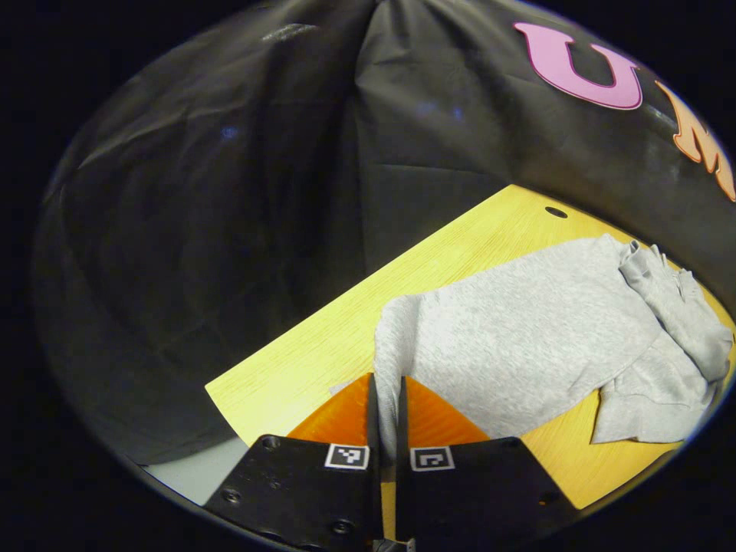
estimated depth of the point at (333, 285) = 69.3 centimeters
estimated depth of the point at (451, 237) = 29.8 centimeters
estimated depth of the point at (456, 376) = 14.2 centimeters
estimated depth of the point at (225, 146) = 26.8 centimeters
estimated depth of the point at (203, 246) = 32.0 centimeters
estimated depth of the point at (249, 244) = 39.9 centimeters
